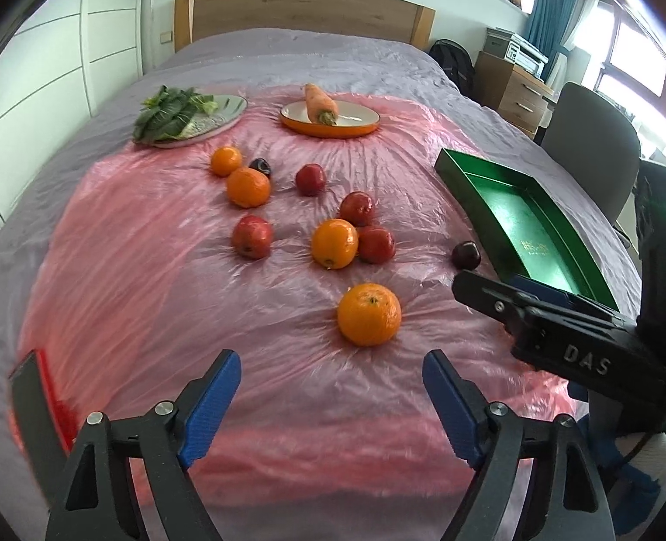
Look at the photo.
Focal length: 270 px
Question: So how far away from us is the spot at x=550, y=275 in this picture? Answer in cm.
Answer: 25.5

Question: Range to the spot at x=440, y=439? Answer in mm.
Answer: 135

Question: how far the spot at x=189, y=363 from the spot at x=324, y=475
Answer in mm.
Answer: 108

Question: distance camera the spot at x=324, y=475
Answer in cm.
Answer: 11.9

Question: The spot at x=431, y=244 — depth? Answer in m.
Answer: 0.240

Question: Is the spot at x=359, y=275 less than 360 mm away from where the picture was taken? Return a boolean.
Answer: True

